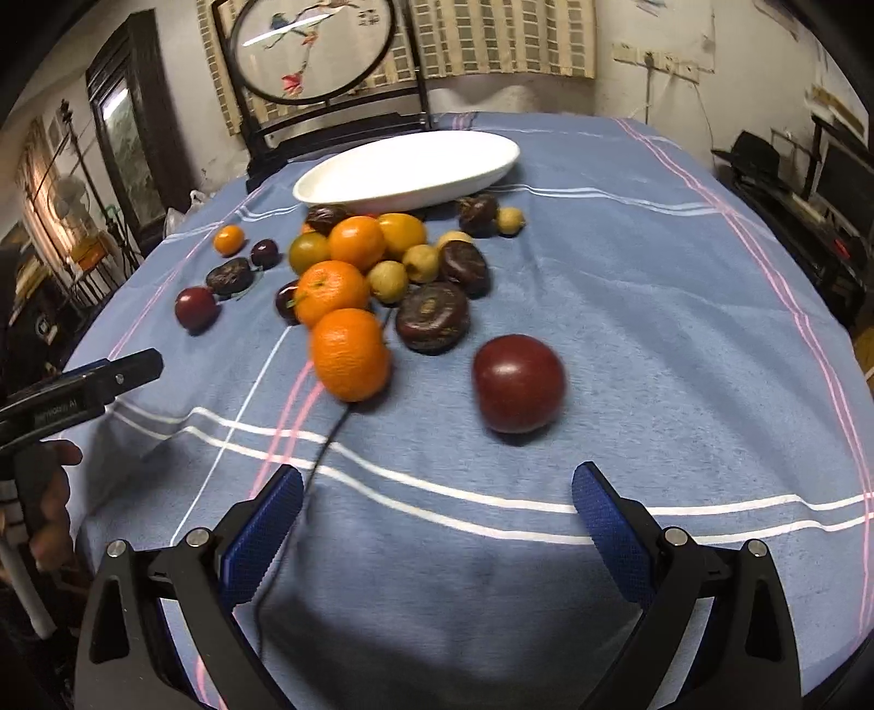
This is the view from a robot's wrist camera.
The orange @ column 350, row 356 is roughly 33 millimetres across.
The orange @ column 350, row 356 sits 139 millimetres from the camera.
Straight-line distance, the small yellow fruit @ column 420, row 260 to the white plate @ column 402, row 173: 230 millimetres.
